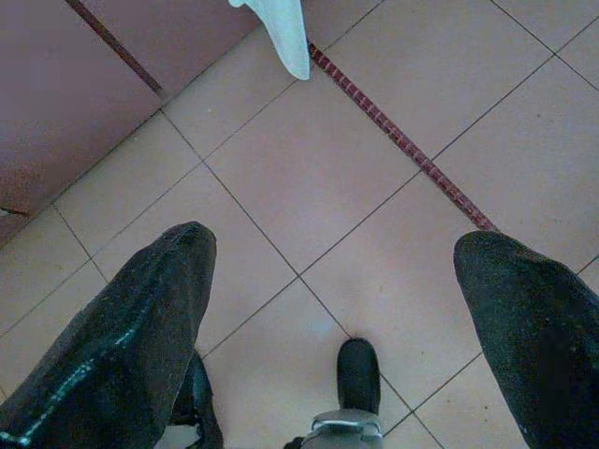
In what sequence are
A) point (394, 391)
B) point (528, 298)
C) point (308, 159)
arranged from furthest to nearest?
1. point (308, 159)
2. point (394, 391)
3. point (528, 298)

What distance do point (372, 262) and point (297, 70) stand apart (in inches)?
15.27

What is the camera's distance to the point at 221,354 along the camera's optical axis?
2.248ft

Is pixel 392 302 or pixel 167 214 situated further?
pixel 167 214

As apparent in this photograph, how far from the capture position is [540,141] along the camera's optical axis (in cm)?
66.4

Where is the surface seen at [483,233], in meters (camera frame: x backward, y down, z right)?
(-0.093, 0.004, 0.047)

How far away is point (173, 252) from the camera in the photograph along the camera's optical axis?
0.077m

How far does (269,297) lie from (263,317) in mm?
37

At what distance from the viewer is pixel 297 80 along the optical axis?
74.9 centimetres

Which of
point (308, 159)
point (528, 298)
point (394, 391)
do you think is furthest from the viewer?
point (308, 159)

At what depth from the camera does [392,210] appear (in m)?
0.682

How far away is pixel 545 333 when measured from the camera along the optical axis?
0.216 ft

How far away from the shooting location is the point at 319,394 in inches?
25.57

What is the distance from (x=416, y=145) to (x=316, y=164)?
0.191 meters

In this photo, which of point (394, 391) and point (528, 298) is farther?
point (394, 391)

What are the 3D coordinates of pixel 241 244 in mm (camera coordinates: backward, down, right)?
(-715, 52, -108)

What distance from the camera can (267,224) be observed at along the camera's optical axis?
71.5 cm

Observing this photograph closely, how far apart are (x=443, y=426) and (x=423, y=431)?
3.3 centimetres

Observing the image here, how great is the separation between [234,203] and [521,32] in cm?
64.4

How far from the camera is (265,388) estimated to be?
665 mm

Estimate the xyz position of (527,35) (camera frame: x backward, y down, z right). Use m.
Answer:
(-0.700, -0.348, 0.440)

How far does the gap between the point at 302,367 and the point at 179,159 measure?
0.473 m

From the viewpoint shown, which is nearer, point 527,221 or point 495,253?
point 495,253
